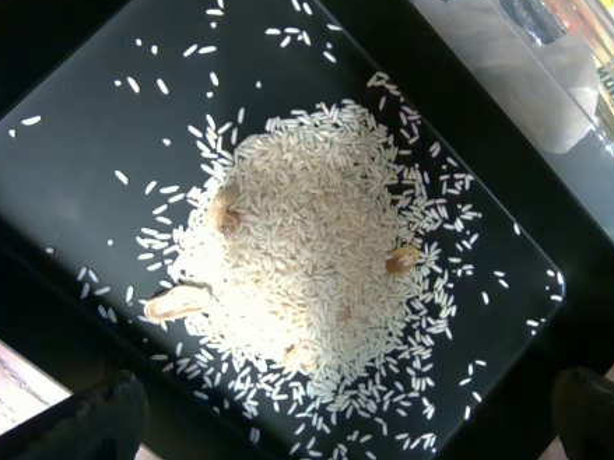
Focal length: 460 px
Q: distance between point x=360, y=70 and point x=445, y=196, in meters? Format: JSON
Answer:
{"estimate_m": 0.073}
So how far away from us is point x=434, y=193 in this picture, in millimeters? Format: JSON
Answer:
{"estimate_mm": 219}
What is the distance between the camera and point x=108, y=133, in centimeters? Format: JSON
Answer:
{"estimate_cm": 19.6}
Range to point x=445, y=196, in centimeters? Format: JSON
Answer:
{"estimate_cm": 22.0}
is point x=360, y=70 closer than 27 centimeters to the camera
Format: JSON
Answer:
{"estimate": true}
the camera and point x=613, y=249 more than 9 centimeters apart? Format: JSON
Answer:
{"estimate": true}
